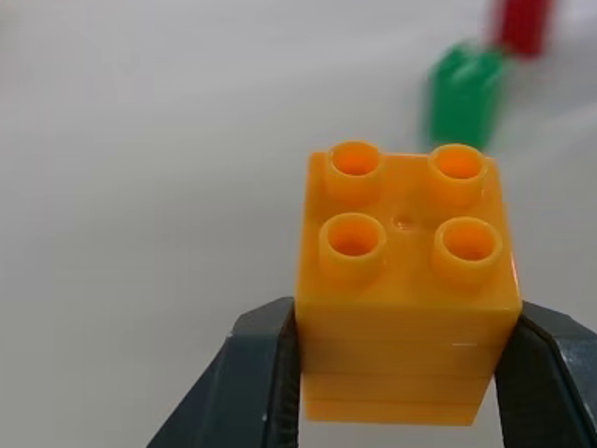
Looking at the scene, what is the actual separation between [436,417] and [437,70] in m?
0.200

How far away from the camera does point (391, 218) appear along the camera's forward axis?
0.096 meters

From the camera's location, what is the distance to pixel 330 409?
4.17 inches

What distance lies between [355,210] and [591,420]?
49 mm

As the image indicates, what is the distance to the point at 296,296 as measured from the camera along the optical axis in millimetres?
88

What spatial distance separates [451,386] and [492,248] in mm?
26

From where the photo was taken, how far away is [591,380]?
66mm

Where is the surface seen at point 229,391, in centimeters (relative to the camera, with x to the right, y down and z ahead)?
(-0.8, 1.9, 7.0)

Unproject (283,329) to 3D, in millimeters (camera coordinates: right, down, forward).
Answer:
(-2, 15, 86)

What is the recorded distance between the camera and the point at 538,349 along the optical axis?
0.251 feet

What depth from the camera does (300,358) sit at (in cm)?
9.6

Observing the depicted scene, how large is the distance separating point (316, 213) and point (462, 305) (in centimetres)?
2.8

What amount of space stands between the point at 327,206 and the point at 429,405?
3.9 cm

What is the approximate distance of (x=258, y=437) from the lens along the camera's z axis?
6.3 centimetres

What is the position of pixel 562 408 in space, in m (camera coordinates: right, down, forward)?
(0.030, 0.021, 0.065)

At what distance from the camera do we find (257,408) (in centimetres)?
6.6

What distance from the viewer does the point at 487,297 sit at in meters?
0.085
